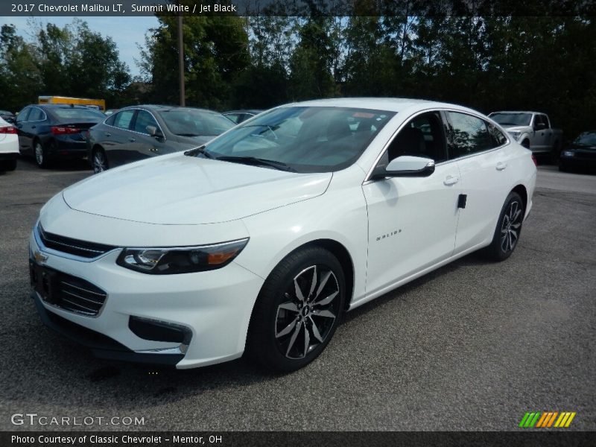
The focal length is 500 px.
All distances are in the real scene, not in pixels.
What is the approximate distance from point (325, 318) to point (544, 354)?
4.79 feet

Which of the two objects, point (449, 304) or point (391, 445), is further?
point (449, 304)

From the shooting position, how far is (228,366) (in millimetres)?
2969

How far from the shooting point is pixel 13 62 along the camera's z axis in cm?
5562

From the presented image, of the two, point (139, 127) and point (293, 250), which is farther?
point (139, 127)

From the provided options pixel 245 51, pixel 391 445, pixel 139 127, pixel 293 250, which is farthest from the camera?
pixel 245 51

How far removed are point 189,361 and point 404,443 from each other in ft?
3.64

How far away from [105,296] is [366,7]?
126 ft

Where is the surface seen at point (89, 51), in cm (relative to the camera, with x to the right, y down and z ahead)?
(-2230, -1841, 5353)

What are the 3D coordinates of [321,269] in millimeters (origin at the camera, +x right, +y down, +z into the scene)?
(137, 268, 2938)

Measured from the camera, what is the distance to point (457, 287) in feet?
14.6

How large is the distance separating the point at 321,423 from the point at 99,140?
8.52 m

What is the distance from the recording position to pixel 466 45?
27.9 metres

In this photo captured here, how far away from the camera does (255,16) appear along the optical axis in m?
37.9

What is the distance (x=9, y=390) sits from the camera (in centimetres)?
263

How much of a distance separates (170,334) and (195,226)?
0.54 meters

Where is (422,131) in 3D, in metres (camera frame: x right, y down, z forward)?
(1.00, -0.74, 4.02)

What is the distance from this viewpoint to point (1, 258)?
188 inches

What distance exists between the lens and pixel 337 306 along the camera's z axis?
3.11 metres

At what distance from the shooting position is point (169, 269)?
8.01 ft

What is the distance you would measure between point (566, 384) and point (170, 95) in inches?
1476

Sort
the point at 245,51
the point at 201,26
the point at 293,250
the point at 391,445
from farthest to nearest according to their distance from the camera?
the point at 245,51 > the point at 201,26 > the point at 293,250 > the point at 391,445

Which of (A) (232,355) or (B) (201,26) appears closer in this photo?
(A) (232,355)
